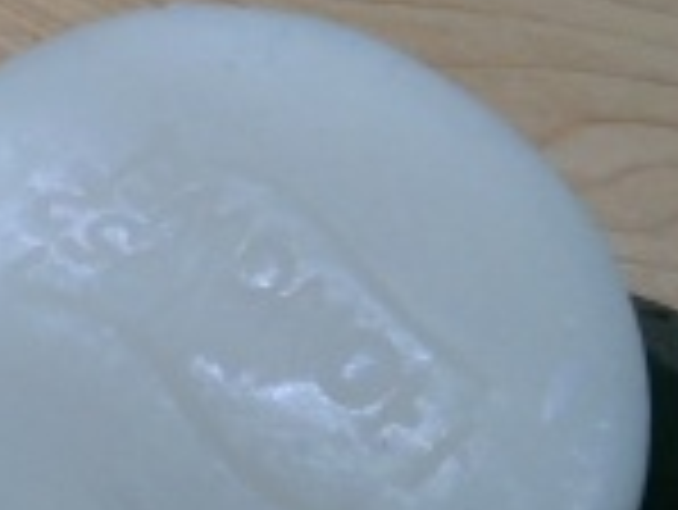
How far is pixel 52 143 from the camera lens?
71 mm

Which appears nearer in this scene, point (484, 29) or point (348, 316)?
point (348, 316)

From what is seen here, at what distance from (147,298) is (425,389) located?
2.0 centimetres

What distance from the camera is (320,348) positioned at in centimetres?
6.9

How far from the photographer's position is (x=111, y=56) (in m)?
0.076

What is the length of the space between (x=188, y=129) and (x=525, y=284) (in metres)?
0.027

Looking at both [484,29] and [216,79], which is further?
[484,29]

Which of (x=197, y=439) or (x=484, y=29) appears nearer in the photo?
(x=197, y=439)

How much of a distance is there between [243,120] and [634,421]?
35 mm

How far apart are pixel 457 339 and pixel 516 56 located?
7.5 cm

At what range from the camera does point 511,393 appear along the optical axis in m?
0.071

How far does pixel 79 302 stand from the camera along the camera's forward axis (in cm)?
6.6

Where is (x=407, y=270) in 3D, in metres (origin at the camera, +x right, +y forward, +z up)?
(0.004, 0.073, -0.001)

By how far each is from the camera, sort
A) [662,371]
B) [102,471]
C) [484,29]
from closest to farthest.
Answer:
[102,471], [662,371], [484,29]

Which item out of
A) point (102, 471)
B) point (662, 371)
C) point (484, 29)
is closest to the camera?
point (102, 471)

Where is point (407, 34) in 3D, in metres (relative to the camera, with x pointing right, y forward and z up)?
(0.008, 0.136, 0.029)

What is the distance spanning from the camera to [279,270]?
0.070m

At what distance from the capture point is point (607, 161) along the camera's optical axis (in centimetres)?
13.3

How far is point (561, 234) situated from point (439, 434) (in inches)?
0.77

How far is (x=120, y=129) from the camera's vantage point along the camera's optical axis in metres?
0.073

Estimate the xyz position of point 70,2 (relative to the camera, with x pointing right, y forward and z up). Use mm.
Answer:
(-35, 128, 33)

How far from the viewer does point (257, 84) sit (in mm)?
77

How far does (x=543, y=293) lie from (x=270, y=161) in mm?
22
